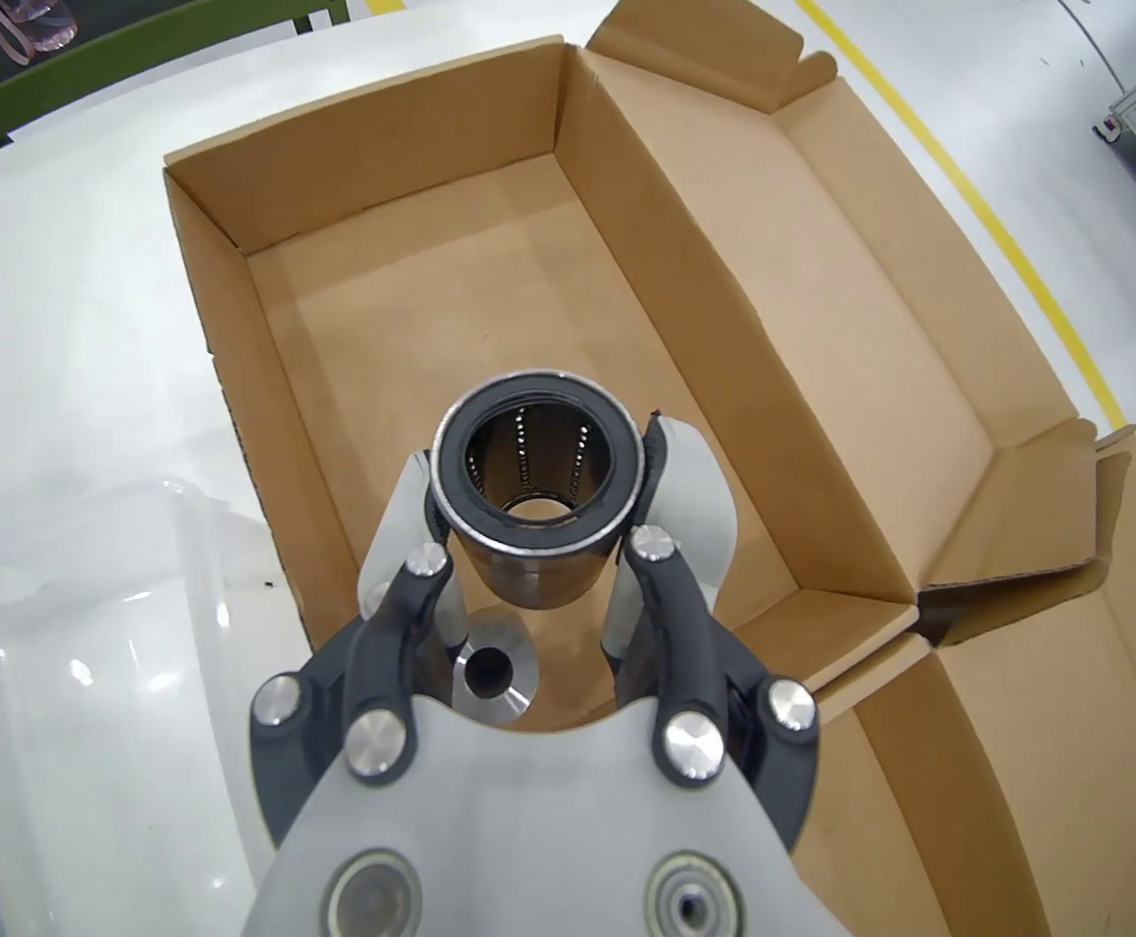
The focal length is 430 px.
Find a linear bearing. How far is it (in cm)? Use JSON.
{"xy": [532, 568], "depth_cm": 10.1}
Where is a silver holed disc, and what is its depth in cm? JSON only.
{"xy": [496, 674], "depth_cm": 15.9}
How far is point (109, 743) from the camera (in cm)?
18.5
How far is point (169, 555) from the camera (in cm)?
18.2
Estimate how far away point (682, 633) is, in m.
0.072
